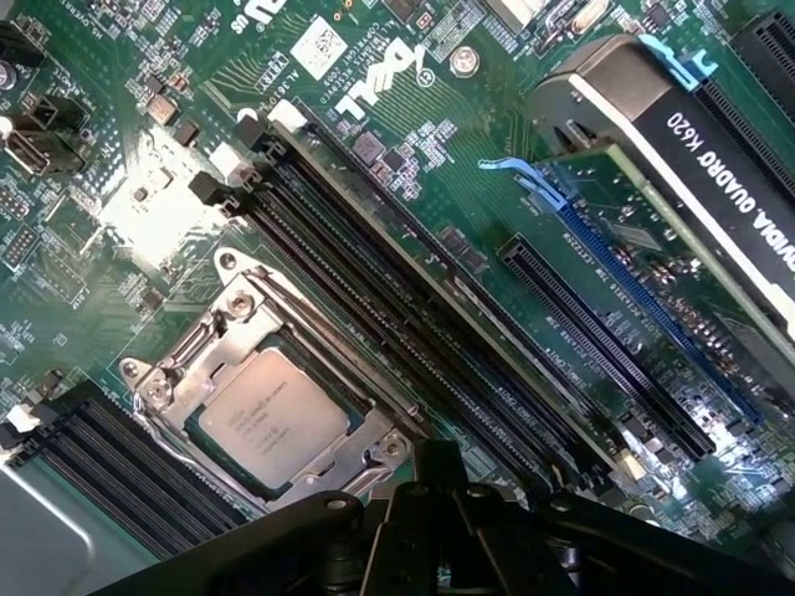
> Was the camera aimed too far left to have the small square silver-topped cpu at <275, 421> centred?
no
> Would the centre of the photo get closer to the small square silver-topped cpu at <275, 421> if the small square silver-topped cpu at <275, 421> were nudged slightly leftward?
no
